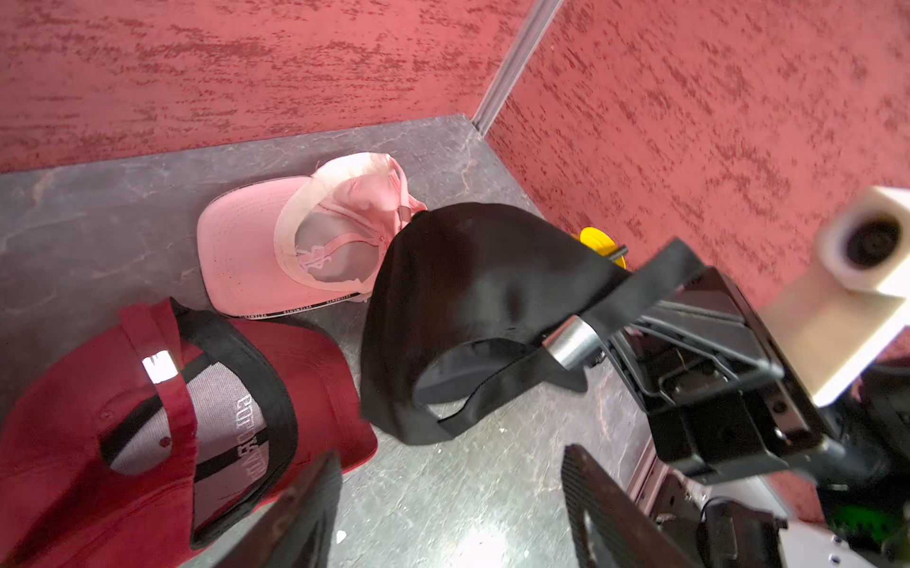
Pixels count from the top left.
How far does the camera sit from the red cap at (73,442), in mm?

I'd say 215 millimetres.

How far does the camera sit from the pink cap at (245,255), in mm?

I'd say 376 millimetres.

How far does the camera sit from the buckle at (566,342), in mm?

I'd say 146 millimetres.

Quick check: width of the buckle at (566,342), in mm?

Best guess: 21 millimetres.

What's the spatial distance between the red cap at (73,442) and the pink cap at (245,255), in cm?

Roughly 20.8 centimetres.

